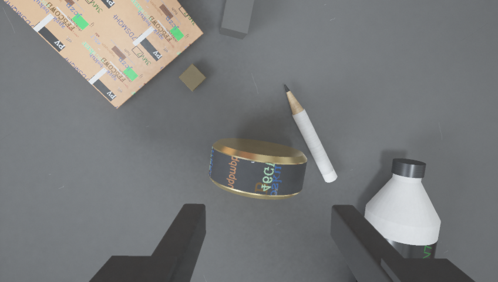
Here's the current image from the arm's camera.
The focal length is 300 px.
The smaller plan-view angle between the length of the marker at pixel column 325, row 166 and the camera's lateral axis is 62 degrees.
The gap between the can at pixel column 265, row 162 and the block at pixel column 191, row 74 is 5.3 cm.
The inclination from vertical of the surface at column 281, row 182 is 73 degrees.
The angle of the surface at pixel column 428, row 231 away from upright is 83 degrees.
